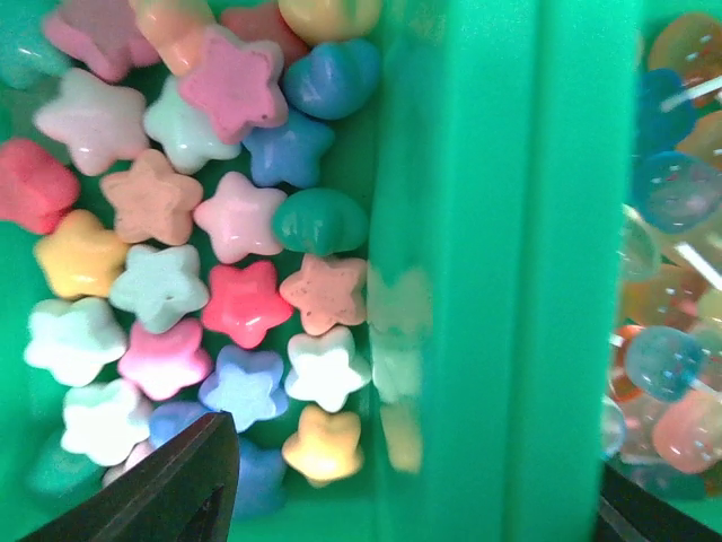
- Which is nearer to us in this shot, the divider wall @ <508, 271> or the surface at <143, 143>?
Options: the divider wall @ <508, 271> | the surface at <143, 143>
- the divider wall @ <508, 271>
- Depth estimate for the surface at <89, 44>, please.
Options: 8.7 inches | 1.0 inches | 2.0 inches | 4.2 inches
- 4.2 inches
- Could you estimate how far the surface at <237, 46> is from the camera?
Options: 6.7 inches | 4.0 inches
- 4.0 inches
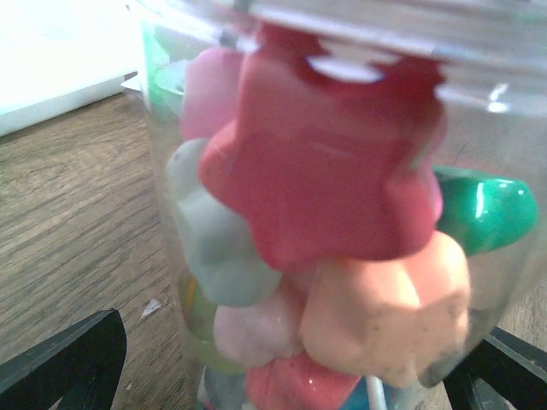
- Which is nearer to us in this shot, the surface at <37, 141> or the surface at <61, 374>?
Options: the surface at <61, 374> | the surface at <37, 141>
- the surface at <61, 374>
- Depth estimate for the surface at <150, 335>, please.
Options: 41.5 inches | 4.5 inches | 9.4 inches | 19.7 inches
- 4.5 inches
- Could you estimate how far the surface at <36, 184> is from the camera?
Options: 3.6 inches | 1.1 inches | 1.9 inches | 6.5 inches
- 6.5 inches
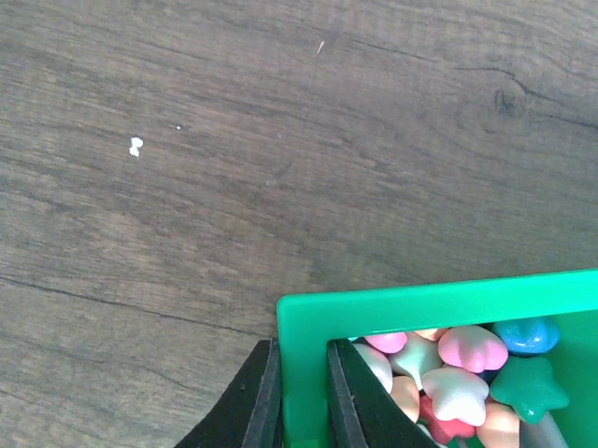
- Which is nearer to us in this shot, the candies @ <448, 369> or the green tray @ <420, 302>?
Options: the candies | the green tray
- the green tray
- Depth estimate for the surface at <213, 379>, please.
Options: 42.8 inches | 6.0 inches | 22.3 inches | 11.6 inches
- 6.0 inches
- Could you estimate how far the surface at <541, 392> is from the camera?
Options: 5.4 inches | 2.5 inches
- 5.4 inches
